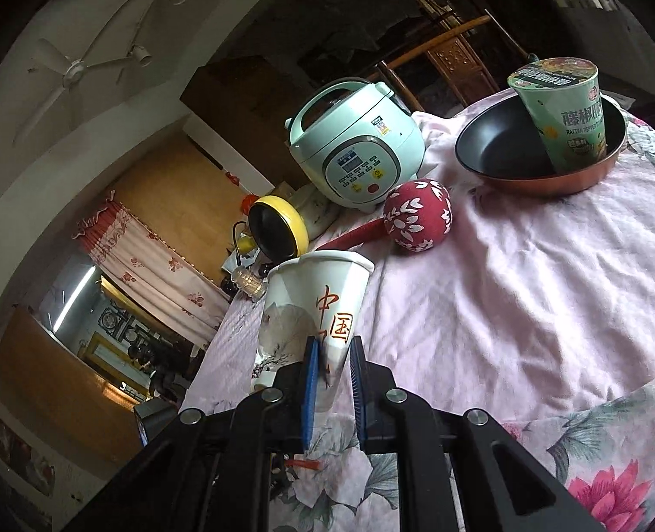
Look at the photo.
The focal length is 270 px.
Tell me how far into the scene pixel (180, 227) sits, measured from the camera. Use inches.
~76.2 in
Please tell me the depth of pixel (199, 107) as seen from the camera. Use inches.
~78.5 in
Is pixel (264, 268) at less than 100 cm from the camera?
Yep
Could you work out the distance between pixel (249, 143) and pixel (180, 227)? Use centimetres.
~99.5 cm
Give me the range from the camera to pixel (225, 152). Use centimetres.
~232.9 cm
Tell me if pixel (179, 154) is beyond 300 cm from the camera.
Nope
